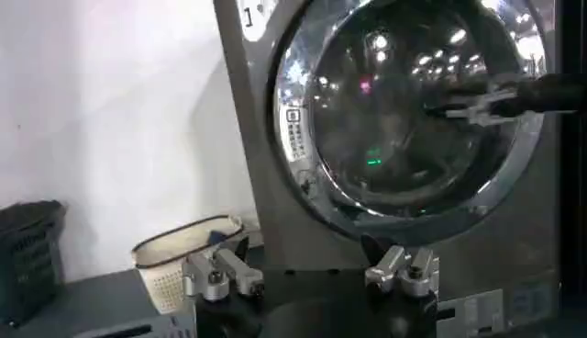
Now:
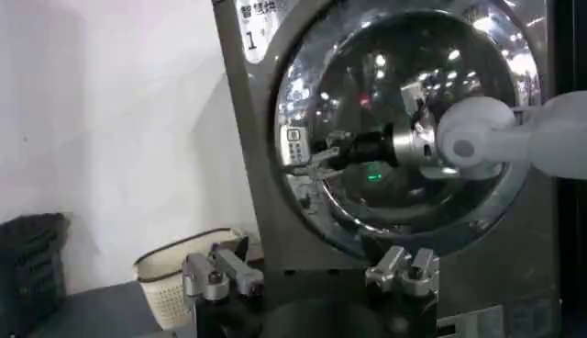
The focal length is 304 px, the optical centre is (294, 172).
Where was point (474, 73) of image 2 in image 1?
[478, 56]
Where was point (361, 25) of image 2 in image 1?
[362, 1]
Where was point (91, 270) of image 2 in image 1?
[89, 257]
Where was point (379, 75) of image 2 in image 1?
[379, 58]
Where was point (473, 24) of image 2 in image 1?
[481, 1]
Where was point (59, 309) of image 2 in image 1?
[57, 297]
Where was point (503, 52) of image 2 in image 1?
[511, 33]
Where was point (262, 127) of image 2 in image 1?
[261, 108]
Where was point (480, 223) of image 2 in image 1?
[480, 208]
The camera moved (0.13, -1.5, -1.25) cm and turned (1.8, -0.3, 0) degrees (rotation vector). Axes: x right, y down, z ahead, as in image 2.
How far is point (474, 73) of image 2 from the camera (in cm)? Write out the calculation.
In image 1: (478, 56)
Lens distortion: small
Corrected for the turn = (478, 56) rotated by (-1.8, 0.3, 0) degrees = (478, 66)
Parallax in y = 66 - 73 = -7 px, too small to triangulate
Depth by eye: about 62.7 cm
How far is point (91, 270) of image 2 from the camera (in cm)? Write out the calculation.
In image 1: (89, 257)
Lens distortion: small
Corrected for the turn = (89, 257) rotated by (-1.8, 0.3, 0) degrees = (89, 267)
Parallax in y = 267 - 270 = -3 px, too small to triangulate
Depth by eye: about 148.4 cm
